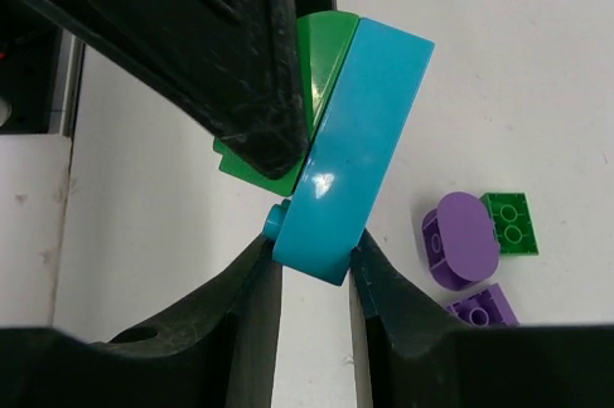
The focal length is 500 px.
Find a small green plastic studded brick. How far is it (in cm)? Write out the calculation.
Location: (509, 209)
Edge pixels: (502, 193), (517, 254)
Size in pixels = sqrt((517 - 502)^2 + (254 - 193)^2) = 63 px
Physical size ≈ 4.6 cm
Depth = focal length * physical size / size in pixels = 500 * 4.6 / 63 = 36.5 cm
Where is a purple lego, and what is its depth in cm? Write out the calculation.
Location: (462, 246)
Edge pixels: (449, 194), (471, 284)
Size in pixels = sqrt((471 - 449)^2 + (284 - 194)^2) = 93 px
Physical size ≈ 6.2 cm
Depth = focal length * physical size / size in pixels = 500 * 6.2 / 93 = 33.3 cm
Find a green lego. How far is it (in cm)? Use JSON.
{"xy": [324, 32], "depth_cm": 12.1}
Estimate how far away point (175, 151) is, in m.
0.357
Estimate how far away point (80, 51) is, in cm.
38.0
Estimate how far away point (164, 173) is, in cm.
34.9
